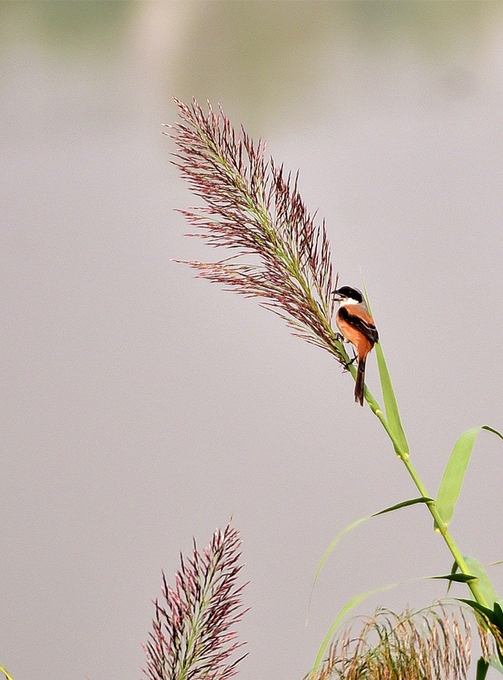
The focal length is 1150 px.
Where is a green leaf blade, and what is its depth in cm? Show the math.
Pixel: (404, 505)
Edges: (371, 515), (433, 499)
Size in pixels = √((433 - 371)² + (515 - 499)²) = 64 px
Real size ≈ 11.3 cm
Depth = focal length · real size / size in pixels = 1150 · 11.3 / 64 = 203.0 cm
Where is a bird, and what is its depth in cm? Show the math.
Pixel: (356, 330)
Edges: (348, 285), (362, 405)
Size in pixels = √((362 - 348)² + (405 - 285)²) = 121 px
Real size ≈ 23.1 cm
Depth = focal length · real size / size in pixels = 1150 · 23.1 / 121 = 219.5 cm
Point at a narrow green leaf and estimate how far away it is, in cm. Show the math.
Pixel: (389, 395)
Edges: (362, 279), (405, 456)
Size in pixels = √((405 - 362)² + (456 - 279)²) = 182 px
Real size ≈ 33.4 cm
Depth = focal length · real size / size in pixels = 1150 · 33.4 / 182 = 211.0 cm
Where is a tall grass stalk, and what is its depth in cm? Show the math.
Pixel: (275, 256)
Edges: (180, 103), (490, 604)
Size in pixels = √((490 - 180)² + (604 - 103)²) = 589 px
Real size ≈ 104.0 cm
Depth = focal length · real size / size in pixels = 1150 · 104.0 / 589 = 203.1 cm
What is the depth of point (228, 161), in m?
1.992
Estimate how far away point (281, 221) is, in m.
2.040
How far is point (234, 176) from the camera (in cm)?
200.3
